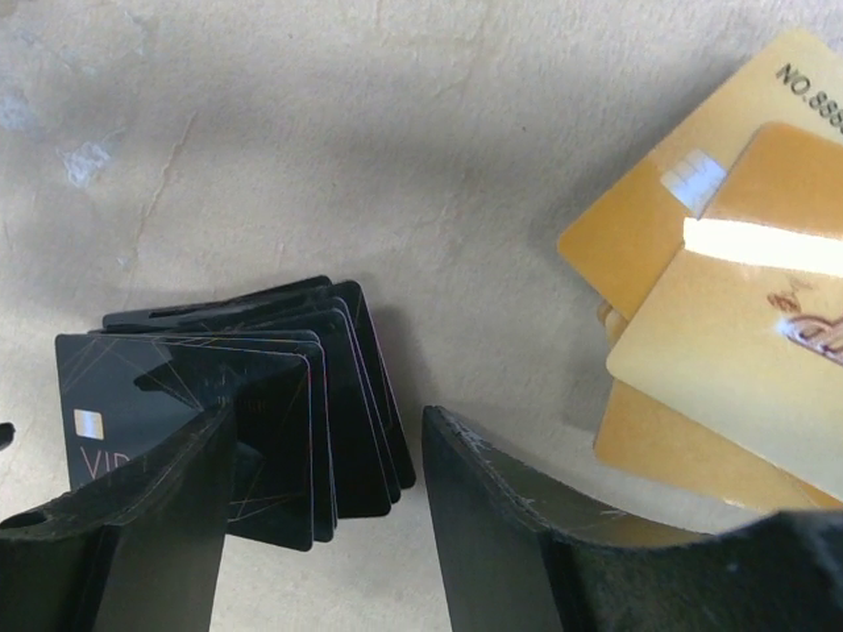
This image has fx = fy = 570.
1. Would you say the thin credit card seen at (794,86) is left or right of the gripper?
right
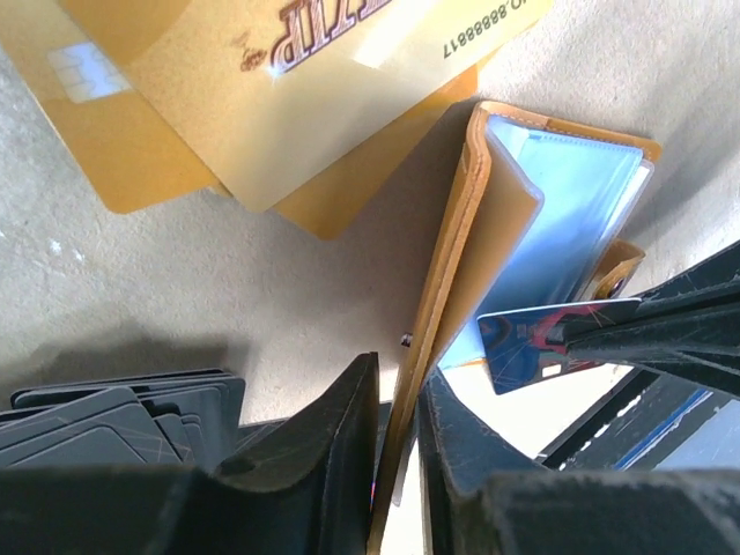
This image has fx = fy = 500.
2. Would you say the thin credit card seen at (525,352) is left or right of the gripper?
right
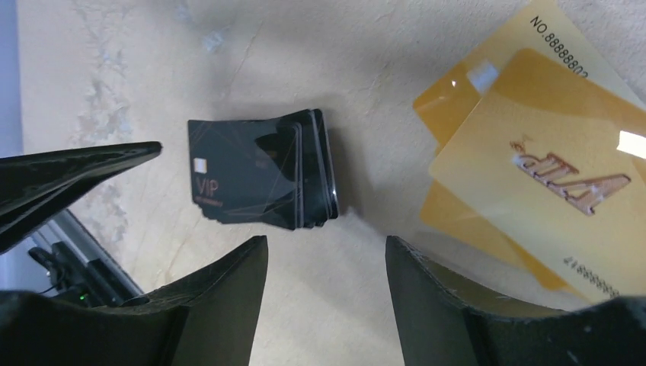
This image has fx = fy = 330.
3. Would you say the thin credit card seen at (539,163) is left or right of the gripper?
right
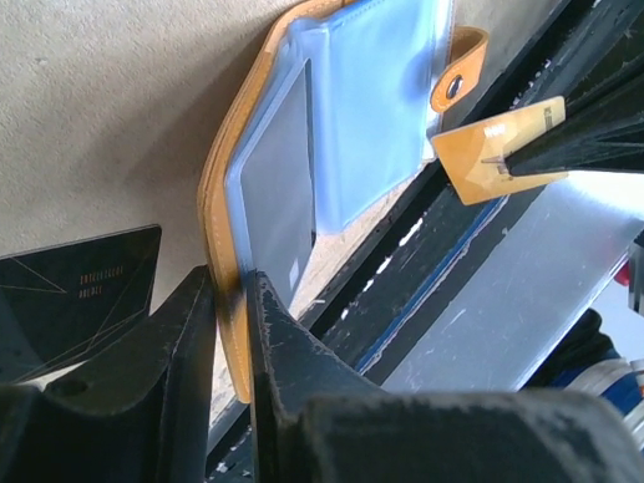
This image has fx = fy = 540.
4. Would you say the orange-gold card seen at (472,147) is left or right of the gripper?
right
